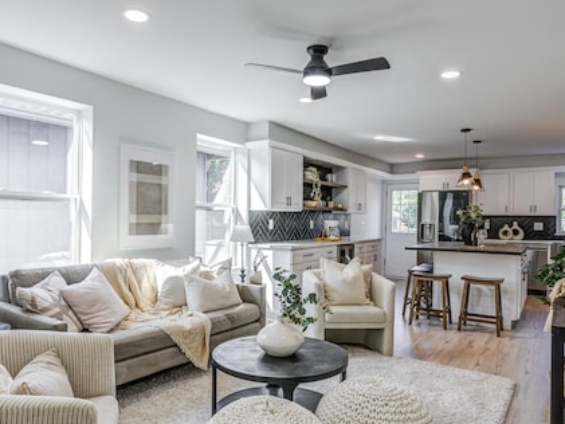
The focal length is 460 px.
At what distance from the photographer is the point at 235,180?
6102 mm

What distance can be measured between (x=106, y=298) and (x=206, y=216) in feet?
7.86

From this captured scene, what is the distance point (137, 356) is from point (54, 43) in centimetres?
235

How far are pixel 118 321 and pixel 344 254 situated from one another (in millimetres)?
4568

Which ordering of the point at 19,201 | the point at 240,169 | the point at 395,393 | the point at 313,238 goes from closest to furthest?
the point at 395,393 < the point at 19,201 < the point at 240,169 < the point at 313,238

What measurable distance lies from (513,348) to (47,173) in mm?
4660

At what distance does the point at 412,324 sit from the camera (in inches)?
215

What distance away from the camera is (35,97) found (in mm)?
3681

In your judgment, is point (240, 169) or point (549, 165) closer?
point (240, 169)

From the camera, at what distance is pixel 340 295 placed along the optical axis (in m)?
4.28

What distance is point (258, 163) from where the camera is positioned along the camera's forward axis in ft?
19.7

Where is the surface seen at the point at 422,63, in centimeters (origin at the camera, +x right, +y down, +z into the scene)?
(112, -119, 373)

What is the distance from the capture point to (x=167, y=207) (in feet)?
15.7

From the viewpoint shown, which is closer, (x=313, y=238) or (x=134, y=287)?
(x=134, y=287)

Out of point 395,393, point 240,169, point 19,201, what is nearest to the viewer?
point 395,393

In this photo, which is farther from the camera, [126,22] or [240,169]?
[240,169]

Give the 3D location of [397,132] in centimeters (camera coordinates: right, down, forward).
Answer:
(161, -111, 648)

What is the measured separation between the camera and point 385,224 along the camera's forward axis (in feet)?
33.2

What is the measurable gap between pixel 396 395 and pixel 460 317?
335cm

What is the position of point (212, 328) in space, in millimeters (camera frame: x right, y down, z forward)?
(-575, 956, 3717)

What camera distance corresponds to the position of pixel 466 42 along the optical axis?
328 centimetres

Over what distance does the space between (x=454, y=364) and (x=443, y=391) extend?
0.72 metres

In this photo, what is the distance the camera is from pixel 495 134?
21.6ft
